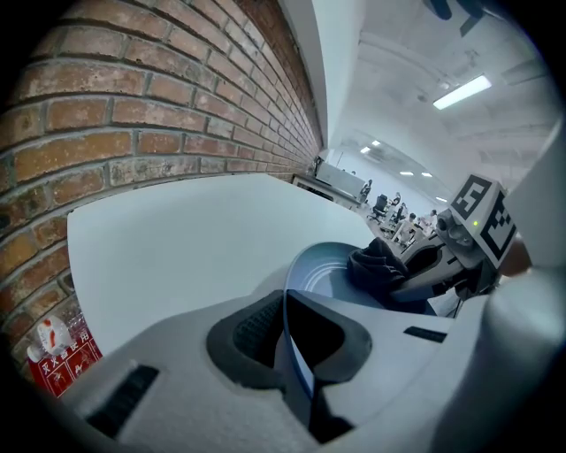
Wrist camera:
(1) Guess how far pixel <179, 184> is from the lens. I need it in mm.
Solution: approximately 286 mm
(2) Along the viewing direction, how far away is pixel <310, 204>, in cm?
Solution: approximately 52.0 cm
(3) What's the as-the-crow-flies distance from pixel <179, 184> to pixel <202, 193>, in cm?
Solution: approximately 7.4 cm
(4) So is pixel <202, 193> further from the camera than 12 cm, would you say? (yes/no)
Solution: yes
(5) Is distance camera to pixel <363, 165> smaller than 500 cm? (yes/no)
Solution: yes
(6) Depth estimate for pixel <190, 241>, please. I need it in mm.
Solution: approximately 166 mm
